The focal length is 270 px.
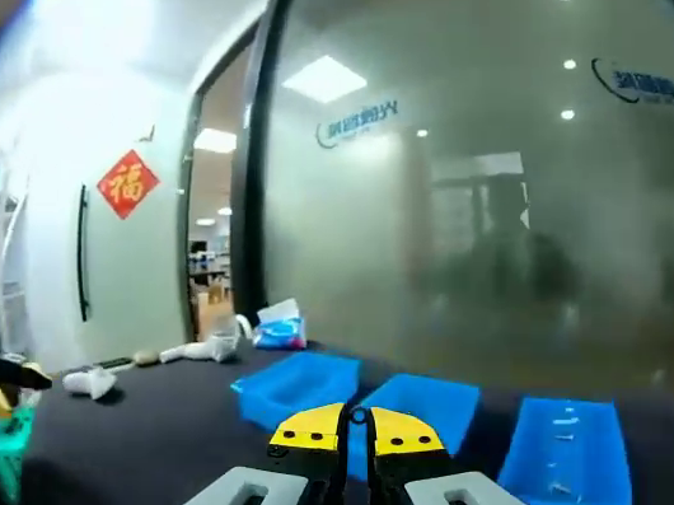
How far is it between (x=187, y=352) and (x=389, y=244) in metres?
0.51

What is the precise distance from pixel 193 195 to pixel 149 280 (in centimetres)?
60.7

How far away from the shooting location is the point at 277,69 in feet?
2.71

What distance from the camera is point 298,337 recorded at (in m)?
0.59

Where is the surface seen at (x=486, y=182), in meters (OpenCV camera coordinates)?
(0.238, -0.119, 0.378)

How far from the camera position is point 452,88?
40.4 cm

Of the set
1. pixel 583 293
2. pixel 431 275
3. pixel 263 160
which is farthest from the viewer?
pixel 263 160

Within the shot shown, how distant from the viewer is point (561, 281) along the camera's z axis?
293mm

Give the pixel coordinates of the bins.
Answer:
(417, 412)

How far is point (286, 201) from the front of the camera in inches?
29.53

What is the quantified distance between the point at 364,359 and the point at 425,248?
0.26 meters

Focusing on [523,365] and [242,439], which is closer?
[242,439]

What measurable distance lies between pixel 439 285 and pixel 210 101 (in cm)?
182.7

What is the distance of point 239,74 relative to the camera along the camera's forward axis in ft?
3.95

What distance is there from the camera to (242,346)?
2.049ft

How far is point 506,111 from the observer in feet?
1.11

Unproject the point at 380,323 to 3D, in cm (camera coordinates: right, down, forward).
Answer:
(8.9, 14.5, 53.0)

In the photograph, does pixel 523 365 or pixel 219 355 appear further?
pixel 219 355
